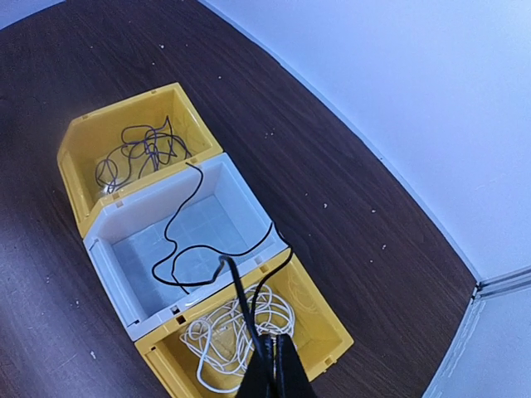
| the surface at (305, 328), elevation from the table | 2.5 centimetres |
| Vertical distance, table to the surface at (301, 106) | 0.0 centimetres |
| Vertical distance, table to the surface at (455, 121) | 14.7 centimetres |
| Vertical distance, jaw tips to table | 22.6 centimetres |
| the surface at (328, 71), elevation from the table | 3.9 centimetres |
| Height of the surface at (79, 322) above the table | 0.0 centimetres |
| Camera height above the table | 32.7 centimetres |
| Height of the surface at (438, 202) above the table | 1.6 centimetres |
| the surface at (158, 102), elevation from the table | 6.6 centimetres |
